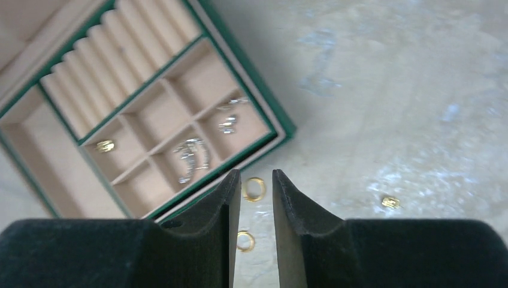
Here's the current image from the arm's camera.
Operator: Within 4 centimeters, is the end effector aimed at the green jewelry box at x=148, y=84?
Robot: nope
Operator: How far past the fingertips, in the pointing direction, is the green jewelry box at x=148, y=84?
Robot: approx. 0.081 meters
